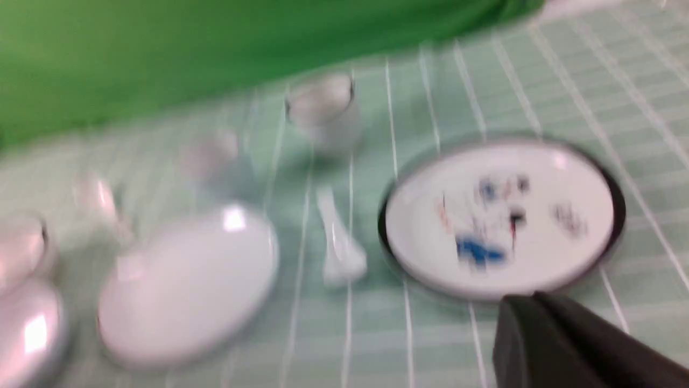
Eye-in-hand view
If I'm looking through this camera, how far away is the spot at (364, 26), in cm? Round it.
64 cm.

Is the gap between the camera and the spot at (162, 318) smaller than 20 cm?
No.

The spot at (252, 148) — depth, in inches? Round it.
21 in.

